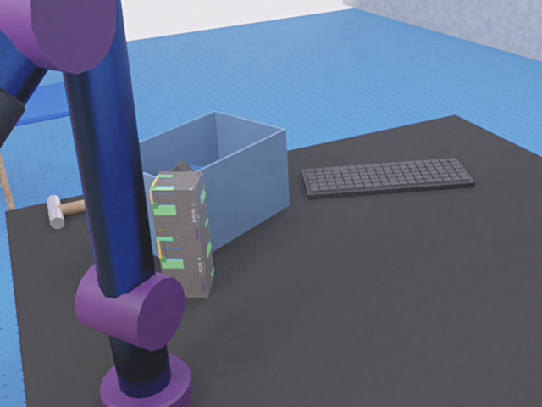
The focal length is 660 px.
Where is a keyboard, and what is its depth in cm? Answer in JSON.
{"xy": [385, 178], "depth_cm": 142.8}
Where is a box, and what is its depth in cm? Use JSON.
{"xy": [183, 230], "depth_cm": 104.3}
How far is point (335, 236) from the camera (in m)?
1.257
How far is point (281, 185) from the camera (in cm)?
133.9
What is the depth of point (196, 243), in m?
1.053
